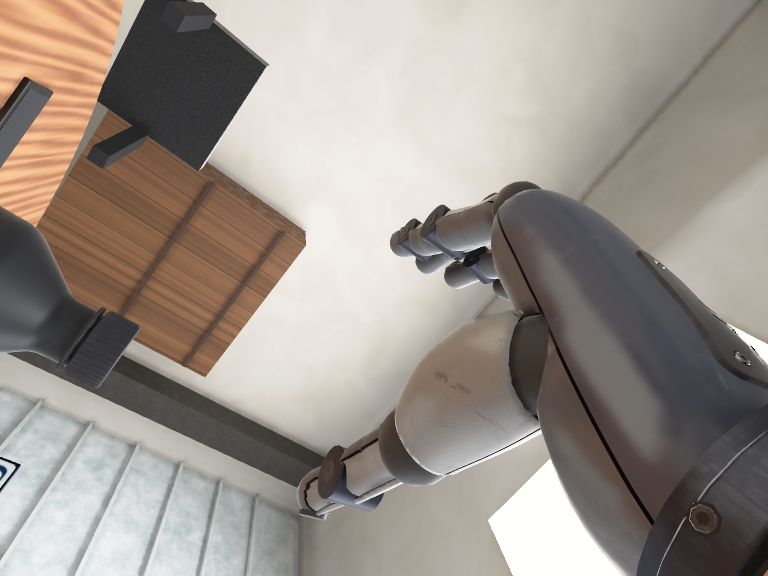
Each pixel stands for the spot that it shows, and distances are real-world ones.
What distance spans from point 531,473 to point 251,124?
7.485 ft

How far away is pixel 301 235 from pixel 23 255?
2.465 m

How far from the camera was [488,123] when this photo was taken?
8.918 ft

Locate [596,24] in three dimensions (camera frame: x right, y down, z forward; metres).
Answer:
(1.213, -1.504, 2.615)

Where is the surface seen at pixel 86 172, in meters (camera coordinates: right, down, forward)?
(-1.421, -0.552, 2.187)

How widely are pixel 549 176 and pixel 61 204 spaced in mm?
2718

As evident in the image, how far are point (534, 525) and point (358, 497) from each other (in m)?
2.106

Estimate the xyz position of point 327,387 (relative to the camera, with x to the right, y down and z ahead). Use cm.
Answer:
(-39.5, 69.6, 320.5)

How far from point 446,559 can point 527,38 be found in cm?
279.6

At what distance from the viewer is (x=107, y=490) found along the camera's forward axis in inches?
107.58

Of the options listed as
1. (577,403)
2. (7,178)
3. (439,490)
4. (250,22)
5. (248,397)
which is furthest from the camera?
(248,397)

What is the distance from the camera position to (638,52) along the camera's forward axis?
2.712 meters

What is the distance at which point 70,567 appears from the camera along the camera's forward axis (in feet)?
7.489

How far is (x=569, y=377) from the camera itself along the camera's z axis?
3.27 inches

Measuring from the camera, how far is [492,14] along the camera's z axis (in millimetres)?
2505

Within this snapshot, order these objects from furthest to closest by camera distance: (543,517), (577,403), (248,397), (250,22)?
(248,397) > (250,22) > (543,517) > (577,403)

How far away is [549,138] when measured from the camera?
2.814 metres

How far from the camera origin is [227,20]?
2310 mm

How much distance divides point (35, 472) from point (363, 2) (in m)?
3.105

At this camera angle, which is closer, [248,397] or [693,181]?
[693,181]

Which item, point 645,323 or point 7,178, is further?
point 7,178

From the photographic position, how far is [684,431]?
0.221 feet

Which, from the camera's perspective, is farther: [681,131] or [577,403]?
[681,131]
